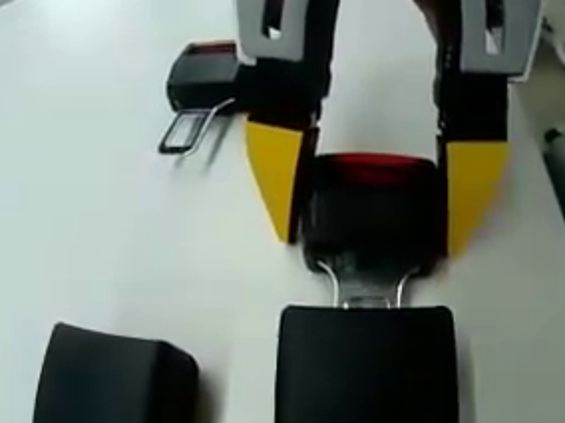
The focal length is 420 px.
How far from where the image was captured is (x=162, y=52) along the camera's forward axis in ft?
0.939

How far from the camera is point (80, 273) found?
180 mm

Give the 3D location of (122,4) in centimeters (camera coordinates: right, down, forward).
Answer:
(-17.2, -21.1, 37.5)

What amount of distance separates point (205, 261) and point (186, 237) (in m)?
0.017

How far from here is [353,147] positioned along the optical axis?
0.198m

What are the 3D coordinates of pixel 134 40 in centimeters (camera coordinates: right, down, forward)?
(-12.5, -13.9, 31.1)

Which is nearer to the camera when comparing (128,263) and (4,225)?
(128,263)

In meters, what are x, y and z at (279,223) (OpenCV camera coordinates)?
(-0.001, 0.005, 0.168)

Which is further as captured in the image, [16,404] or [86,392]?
[16,404]

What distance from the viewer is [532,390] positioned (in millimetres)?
118

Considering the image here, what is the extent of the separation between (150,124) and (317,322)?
17.3 cm

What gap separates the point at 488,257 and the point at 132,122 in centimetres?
20.7

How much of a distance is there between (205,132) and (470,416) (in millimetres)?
180

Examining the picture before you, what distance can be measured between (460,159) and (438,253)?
0.039 m

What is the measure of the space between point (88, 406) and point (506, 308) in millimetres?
151

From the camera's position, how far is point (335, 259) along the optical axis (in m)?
0.152

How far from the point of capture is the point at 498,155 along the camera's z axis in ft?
0.427

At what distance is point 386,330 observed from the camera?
0.105m

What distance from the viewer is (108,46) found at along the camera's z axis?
314mm

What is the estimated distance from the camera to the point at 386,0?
0.958 feet

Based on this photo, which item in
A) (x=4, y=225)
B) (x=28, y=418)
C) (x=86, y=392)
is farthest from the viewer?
(x=4, y=225)

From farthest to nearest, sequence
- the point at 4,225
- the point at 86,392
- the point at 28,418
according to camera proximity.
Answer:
the point at 4,225 → the point at 28,418 → the point at 86,392

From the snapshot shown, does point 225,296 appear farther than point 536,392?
Yes
